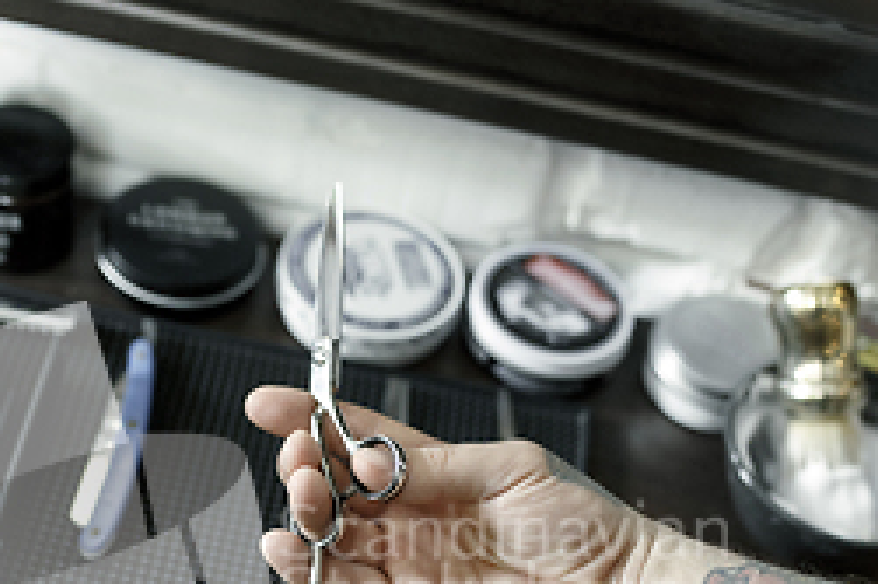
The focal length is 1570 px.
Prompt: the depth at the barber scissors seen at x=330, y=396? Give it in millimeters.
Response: The barber scissors seen at x=330, y=396 sits about 612 millimeters away.

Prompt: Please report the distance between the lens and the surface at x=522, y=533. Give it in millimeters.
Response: Looks like 641 millimeters.

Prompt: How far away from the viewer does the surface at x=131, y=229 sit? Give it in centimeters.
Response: About 78 centimeters.

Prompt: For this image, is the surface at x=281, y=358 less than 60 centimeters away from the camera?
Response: No

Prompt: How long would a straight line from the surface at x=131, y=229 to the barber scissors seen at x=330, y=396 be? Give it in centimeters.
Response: My estimate is 21 centimeters.

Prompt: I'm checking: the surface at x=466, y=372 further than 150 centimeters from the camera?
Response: No

